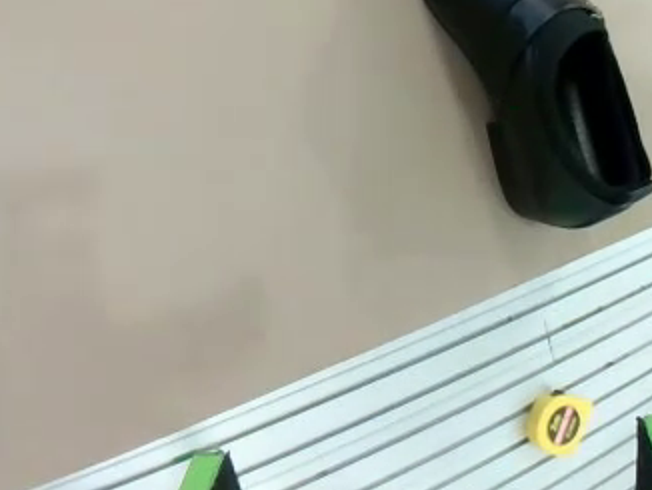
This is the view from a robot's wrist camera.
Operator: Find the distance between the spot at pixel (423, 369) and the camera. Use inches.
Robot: Roughly 24.1 inches from the viewpoint.
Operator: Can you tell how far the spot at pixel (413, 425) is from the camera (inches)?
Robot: Roughly 24.1 inches from the viewpoint.
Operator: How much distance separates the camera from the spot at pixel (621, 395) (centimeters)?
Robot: 69.2 centimeters or so.
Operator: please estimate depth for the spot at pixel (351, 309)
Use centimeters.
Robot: 43.6 centimeters, roughly.
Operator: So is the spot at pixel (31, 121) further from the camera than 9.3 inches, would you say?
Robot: yes
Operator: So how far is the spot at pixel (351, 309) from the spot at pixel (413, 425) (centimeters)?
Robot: Approximately 22.0 centimeters.
